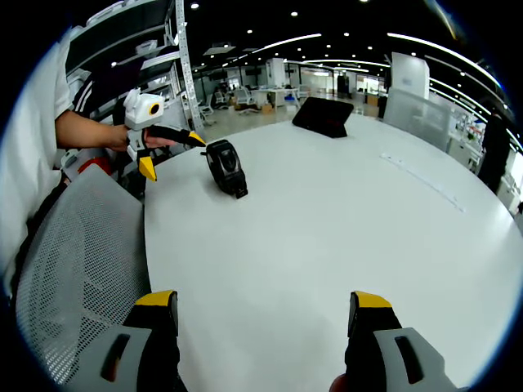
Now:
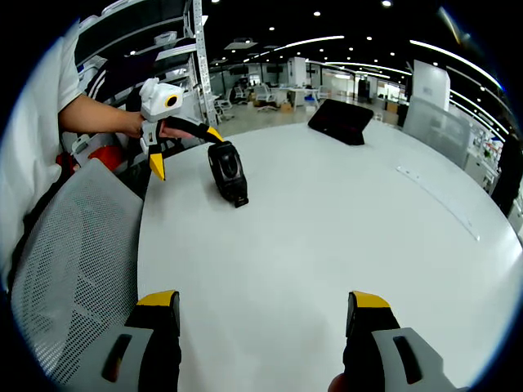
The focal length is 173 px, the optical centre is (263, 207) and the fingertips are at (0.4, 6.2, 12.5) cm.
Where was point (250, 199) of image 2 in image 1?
[249, 191]
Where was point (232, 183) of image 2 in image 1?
[232, 176]
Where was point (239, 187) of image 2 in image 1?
[238, 180]
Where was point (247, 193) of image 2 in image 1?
[246, 185]
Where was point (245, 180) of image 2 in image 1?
[243, 174]
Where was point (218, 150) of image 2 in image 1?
[216, 148]
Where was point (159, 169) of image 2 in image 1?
[151, 173]
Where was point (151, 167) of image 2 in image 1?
[143, 172]
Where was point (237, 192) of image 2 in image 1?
[237, 185]
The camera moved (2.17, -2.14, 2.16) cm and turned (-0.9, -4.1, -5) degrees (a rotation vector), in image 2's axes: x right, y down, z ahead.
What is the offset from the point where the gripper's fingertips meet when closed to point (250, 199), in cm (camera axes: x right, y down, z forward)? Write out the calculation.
In image 1: (249, 191)
Lens distortion: small
Corrected for the turn = (249, 191) rotated by (0.9, 4.1, 5) degrees = (263, 188)
Disparity in x = 263 - 250 = 13 px
Pixels from centre = 263 - 263 = 0 px
Depth = (focal length · move right - pixels from centre · move ahead) / disparity = (173 · 2.17 - 0 · 2.16) / 13 = (375.41 - 0) / 13 = 375.41 / 13 = 28.9 cm
Right of the camera = (x - centre x) · depth / focal length = (250 - 263) · 28.9 / 173 = -2.2 cm
Down from the camera = (y - centre y) · depth / focal length = (199 - 207) · 28.9 / 173 = -1.3 cm
From the fingertips = (right, down, depth) - fingertips = (-2.2, -1.3, 28.9) - (0.4, 6.2, 12.5) = (-2.6, -7.5, 16.4) cm
Would the fingertips close on that exact spot? no
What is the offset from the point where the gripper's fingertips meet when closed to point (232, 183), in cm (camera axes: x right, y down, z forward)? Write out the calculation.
In image 1: (232, 176)
Lens distortion: small
Corrected for the turn = (232, 176) rotated by (0.9, 4.1, 5) degrees = (247, 171)
Disparity in x = 247 - 232 = 15 px
Pixels from centre = 247 - 263 = -16 px
Depth = (focal length · move right - pixels from centre · move ahead) / disparity = (173 · 2.17 - (-16) · 2.16) / 15 = (375.41 - (-34.56)) / 15 = 409.97 / 15 = 27.3 cm
Right of the camera ≈ -5.0 cm
Down from the camera ≈ -3.9 cm
From the fingertips = (right, down, depth) - fingertips = (-5.0, -3.9, 27.3) - (0.4, 6.2, 12.5) = (-5.4, -10.1, 14.8) cm
Would the fingertips close on that exact spot? no
